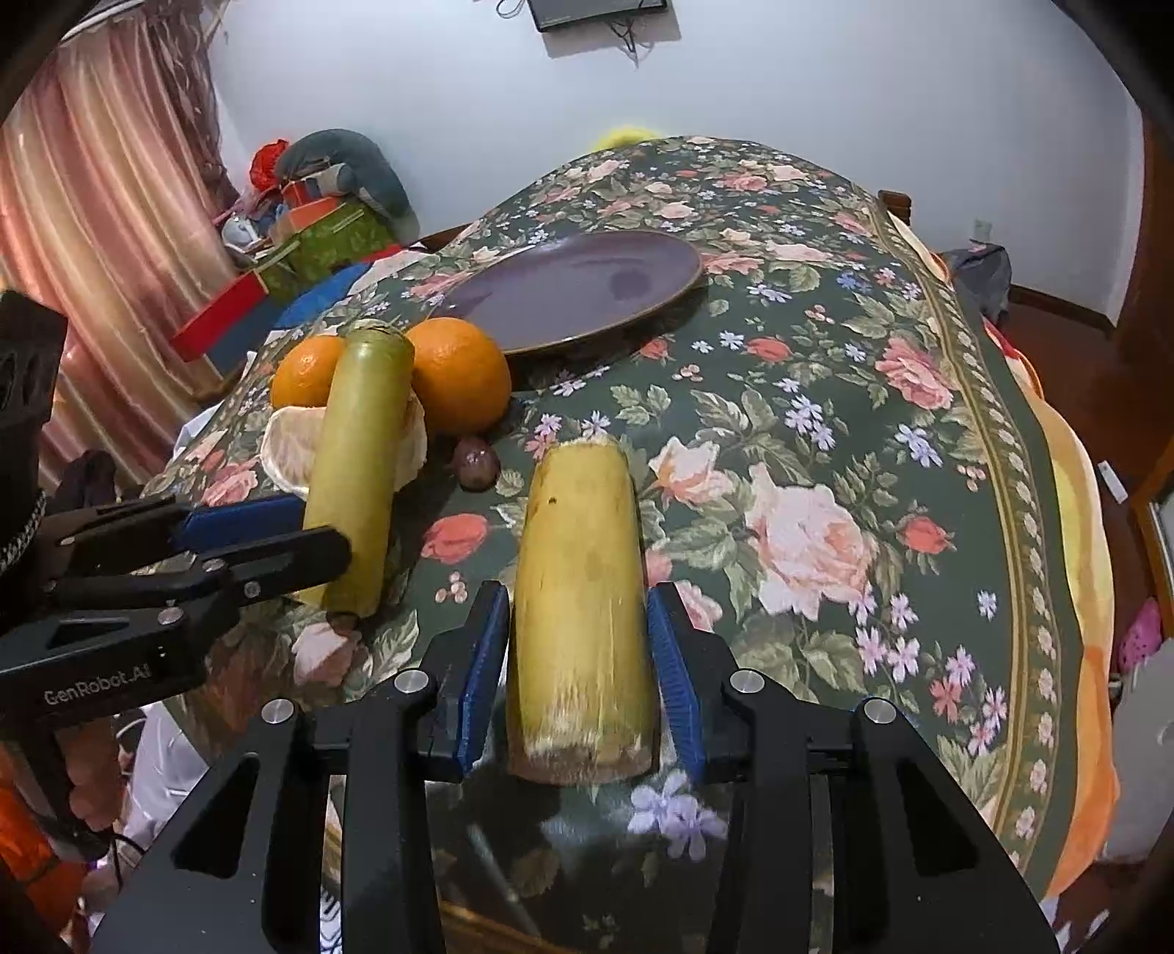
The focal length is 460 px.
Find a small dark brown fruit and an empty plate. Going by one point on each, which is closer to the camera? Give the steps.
Small dark brown fruit: pixel (475, 463), depth ≈ 19.0 cm
Empty plate: pixel (573, 290), depth ≈ 29.9 cm
Depths: 19.0 < 29.9
Closer: small dark brown fruit
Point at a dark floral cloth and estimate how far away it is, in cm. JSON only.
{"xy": [844, 412], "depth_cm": 18.0}
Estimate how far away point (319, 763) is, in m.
0.06
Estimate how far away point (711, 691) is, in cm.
7.7
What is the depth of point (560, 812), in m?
0.10
